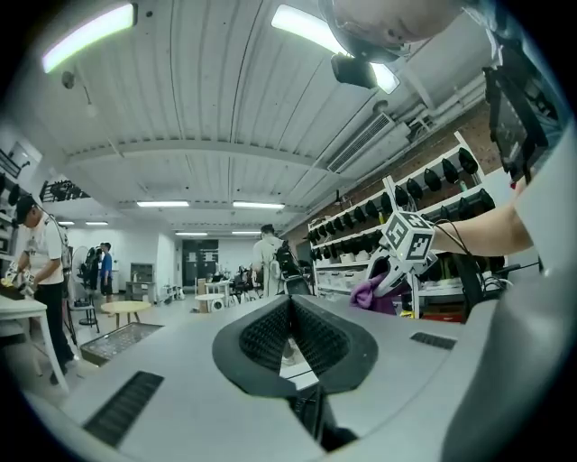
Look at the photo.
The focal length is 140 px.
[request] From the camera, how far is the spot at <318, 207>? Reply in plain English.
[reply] It's about 391 cm away.
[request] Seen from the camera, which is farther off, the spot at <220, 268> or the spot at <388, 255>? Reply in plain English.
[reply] The spot at <220, 268> is further.
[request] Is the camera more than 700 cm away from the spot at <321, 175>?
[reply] no
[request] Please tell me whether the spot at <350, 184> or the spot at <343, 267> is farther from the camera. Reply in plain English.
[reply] It's the spot at <350, 184>.
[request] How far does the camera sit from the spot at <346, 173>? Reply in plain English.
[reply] Approximately 241 cm.
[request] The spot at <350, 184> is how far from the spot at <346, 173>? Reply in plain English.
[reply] About 50 cm.
